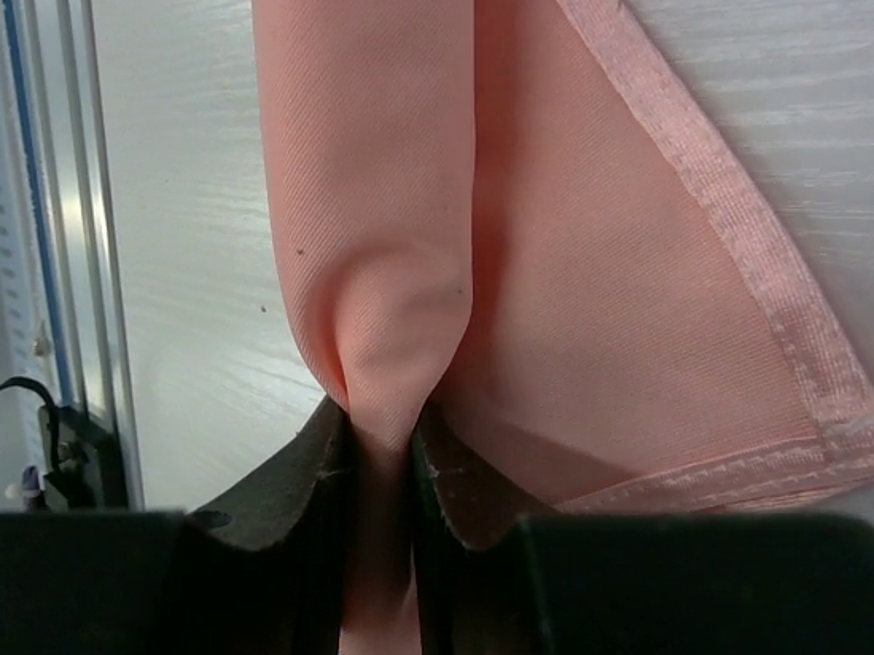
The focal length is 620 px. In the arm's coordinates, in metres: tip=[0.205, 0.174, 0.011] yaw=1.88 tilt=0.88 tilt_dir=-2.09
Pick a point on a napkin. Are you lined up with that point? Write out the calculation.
Napkin: at (371, 179)
Spot straight below the gripper: (401, 397)
Error right in the picture ≈ 0.018 m (as if seen from straight overhead; perspective puts the point's pixel left of the landing spot)
Error up in the picture ≈ 0.055 m
Picture right, in the arm's axes = (cos(yaw), sin(yaw)) = (cos(1.88), sin(1.88)) = (-0.304, 0.953)
Picture up, in the arm's axes = (-sin(yaw), cos(yaw)) = (-0.953, -0.304)
Move = error right × picture right + error up × picture up = 0.018 × (-0.304, 0.953) + 0.055 × (-0.953, -0.304) = (-0.058, 0.000) m
New position = tip + move = (0.205, 0.174) + (-0.058, 0.000) = (0.147, 0.174) m
Length of the move = √((-0.058)² + 0.000²) = 0.058 m
Lined up (within 0.02 m)? 0.058 ≥ 0.02, so no
